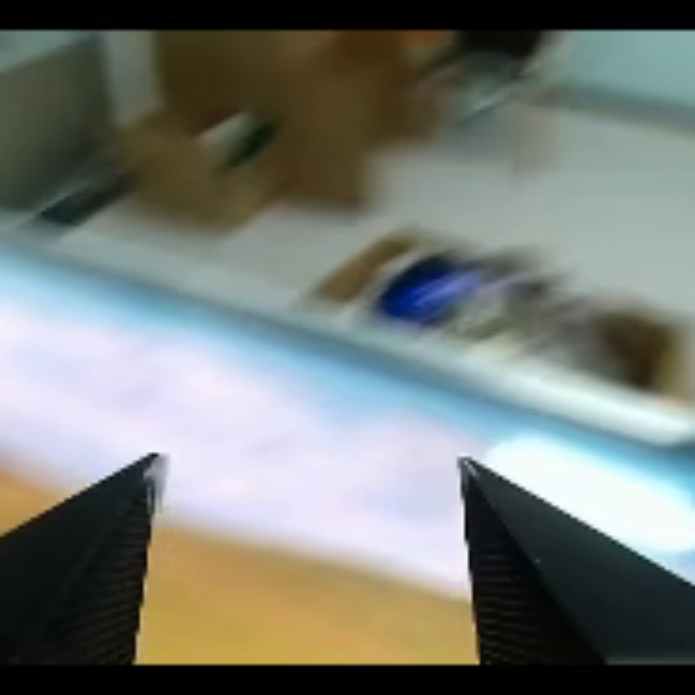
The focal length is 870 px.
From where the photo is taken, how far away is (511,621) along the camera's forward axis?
0.164m

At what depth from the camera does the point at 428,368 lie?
3.612 ft

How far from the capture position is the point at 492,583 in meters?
0.175

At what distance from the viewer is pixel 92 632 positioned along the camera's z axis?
0.499 ft
